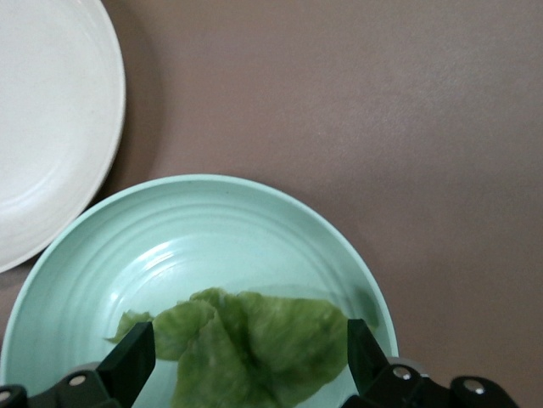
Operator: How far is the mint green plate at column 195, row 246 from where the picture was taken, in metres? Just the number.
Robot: 0.182
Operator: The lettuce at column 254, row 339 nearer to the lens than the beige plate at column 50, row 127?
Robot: yes
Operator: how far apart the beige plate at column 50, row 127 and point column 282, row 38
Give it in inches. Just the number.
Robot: 5.7
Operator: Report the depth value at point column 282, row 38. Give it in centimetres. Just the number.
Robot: 19.5
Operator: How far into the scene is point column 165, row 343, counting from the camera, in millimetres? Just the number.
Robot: 169
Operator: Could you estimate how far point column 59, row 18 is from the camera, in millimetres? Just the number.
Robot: 187
